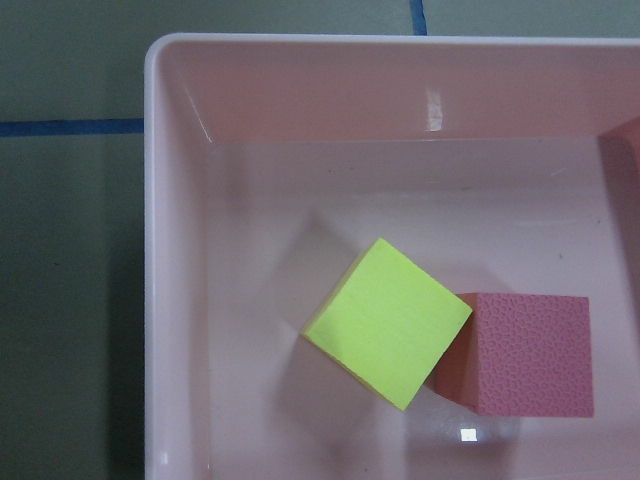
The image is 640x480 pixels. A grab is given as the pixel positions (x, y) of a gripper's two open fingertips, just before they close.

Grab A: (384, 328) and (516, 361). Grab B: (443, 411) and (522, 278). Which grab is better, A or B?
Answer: B

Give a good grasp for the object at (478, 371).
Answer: [[435, 415], [465, 279]]

